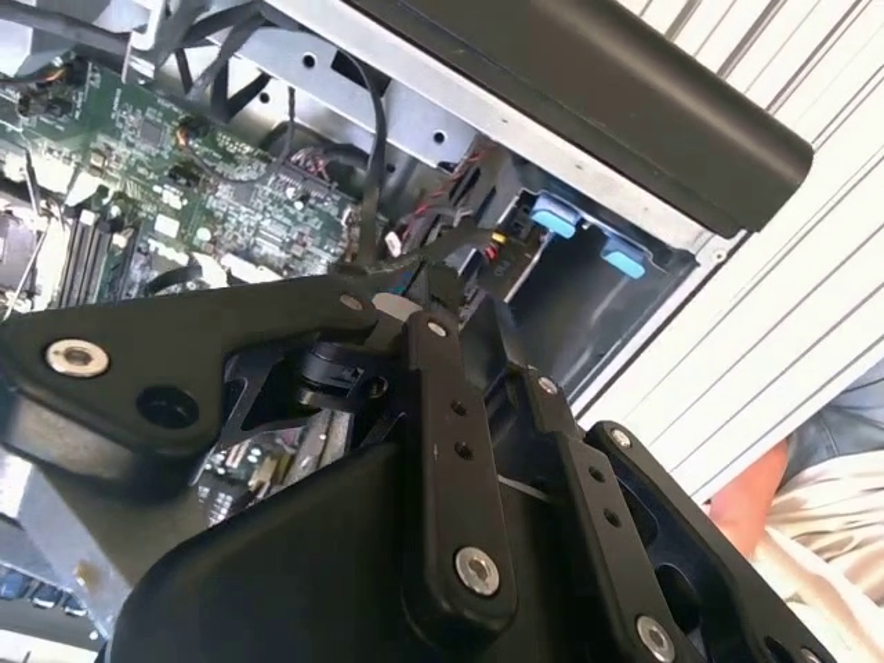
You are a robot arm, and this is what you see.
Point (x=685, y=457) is 0.0 cm above the table.
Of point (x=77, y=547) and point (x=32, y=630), point (x=77, y=547) is higher.
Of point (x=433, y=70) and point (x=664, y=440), point (x=664, y=440) is lower.
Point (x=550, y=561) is 28.9 cm above the table.
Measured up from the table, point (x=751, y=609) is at 29.3 cm.
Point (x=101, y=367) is 28.3 cm above the table.
